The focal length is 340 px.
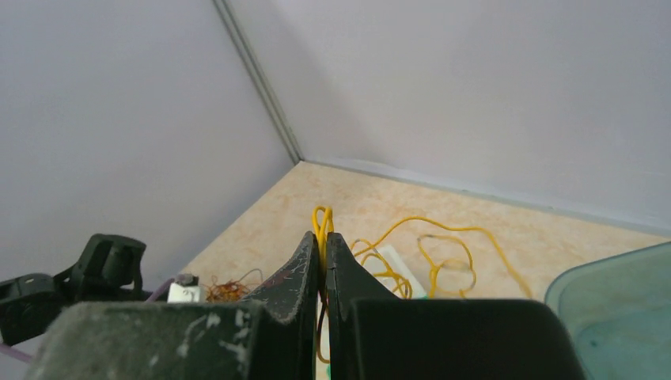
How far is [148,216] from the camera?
0.81 m

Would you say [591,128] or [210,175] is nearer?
[591,128]

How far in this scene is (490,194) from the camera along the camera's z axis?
698mm

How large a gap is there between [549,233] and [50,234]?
95.1 cm

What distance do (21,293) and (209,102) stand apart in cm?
58.6

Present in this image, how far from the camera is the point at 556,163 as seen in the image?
1.902 feet

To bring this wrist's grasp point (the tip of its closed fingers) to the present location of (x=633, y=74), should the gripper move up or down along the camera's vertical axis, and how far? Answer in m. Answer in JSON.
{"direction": "up", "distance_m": 0.173}

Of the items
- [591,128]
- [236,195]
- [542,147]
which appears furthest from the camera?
[236,195]

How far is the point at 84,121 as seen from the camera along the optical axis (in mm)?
687

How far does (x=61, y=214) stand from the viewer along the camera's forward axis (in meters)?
0.69

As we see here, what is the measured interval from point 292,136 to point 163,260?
1.634 ft

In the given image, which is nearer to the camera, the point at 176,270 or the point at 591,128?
the point at 591,128

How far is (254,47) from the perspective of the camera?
2.923 ft

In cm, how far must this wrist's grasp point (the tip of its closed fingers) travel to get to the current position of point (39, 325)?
46.3

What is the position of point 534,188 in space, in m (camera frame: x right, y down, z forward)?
(0.373, -0.008, 0.637)

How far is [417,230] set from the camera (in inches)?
27.07

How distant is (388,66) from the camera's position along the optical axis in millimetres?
673

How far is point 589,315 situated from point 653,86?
1.013ft

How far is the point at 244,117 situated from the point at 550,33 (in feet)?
2.41

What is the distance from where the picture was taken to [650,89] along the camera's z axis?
0.43m

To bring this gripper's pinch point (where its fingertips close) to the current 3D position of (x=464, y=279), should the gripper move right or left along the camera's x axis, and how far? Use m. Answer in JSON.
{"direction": "right", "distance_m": 0.220}

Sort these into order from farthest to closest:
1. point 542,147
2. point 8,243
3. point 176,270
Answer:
1. point 176,270
2. point 8,243
3. point 542,147

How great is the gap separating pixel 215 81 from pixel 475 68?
0.62m

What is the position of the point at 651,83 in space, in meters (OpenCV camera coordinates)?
(0.403, -0.139, 0.432)

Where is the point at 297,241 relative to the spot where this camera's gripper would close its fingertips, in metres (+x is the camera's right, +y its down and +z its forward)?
(-0.082, 0.091, 0.633)

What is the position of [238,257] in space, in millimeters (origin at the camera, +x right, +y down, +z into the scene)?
(-230, 155, 810)

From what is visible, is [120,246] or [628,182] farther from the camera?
[628,182]
